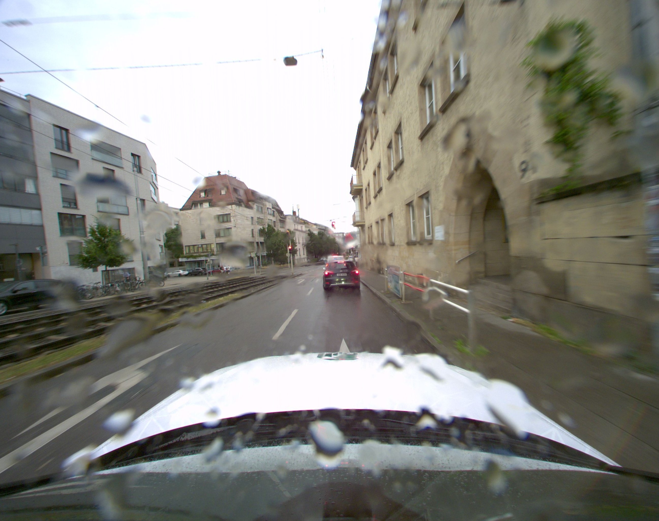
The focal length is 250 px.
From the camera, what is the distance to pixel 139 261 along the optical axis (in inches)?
1250

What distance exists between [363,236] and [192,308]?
2382 centimetres

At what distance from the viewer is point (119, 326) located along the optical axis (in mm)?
6760

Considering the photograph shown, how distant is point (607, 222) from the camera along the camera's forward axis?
3.11 meters

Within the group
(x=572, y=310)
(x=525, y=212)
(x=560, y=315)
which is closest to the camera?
(x=572, y=310)

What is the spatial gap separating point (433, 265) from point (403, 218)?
3997 mm

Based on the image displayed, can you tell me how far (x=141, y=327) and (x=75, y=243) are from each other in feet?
97.5

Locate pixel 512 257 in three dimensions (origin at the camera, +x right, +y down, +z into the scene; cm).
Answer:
(348, -2, 481)

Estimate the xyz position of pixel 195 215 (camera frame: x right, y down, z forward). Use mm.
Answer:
(-31716, -9915, 56539)

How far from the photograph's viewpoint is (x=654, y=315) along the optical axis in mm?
2553

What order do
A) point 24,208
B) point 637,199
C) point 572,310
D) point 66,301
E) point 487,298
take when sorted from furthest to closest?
point 24,208, point 66,301, point 487,298, point 572,310, point 637,199

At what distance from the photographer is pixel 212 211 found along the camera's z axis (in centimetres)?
5573

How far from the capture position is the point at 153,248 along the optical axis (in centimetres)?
3391

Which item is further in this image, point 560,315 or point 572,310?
point 560,315

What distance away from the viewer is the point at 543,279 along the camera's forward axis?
4114 mm

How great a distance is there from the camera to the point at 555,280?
3.89 metres

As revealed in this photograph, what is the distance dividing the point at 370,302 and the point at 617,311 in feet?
18.5

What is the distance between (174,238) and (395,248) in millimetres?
80184

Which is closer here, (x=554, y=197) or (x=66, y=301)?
(x=554, y=197)

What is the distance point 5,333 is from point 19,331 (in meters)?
0.28

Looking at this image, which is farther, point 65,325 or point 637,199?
point 65,325

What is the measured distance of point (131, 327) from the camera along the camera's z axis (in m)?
5.88

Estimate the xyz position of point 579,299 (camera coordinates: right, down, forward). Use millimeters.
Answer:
(3523, 565, 3539)
